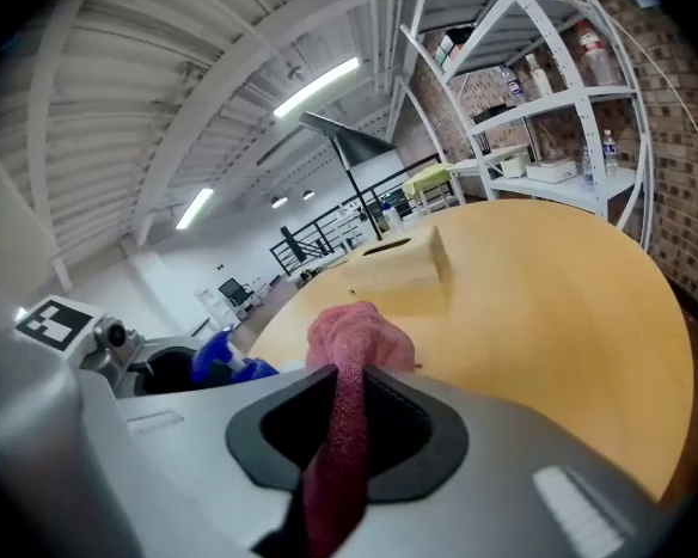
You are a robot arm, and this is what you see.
[request] Which of these two is further from the camera: the point at (221, 186), the point at (351, 373)?
[reply] the point at (221, 186)
[request] Tell which is farther away: the point at (444, 349) or the pink-red cloth seen at (340, 427).
[reply] the point at (444, 349)
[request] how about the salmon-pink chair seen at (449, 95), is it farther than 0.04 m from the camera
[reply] no salmon-pink chair visible
[request] which is nearer, the point at (196, 259) or the point at (404, 314)
[reply] the point at (404, 314)
